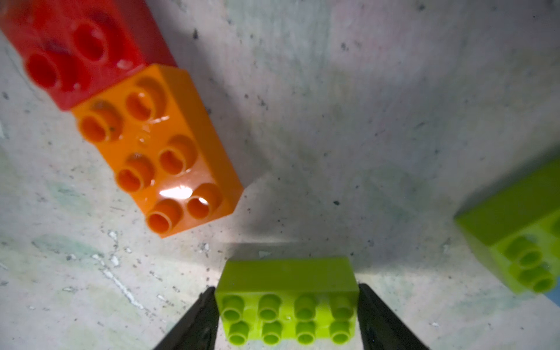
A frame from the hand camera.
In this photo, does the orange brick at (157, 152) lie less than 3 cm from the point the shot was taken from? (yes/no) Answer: No.
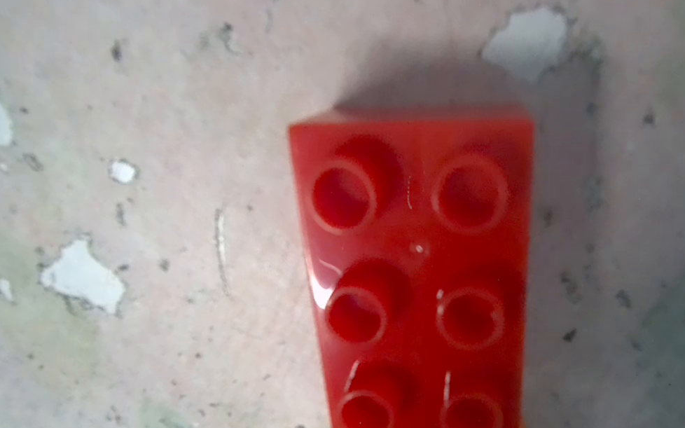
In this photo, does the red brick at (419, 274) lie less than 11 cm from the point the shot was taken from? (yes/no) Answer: Yes.
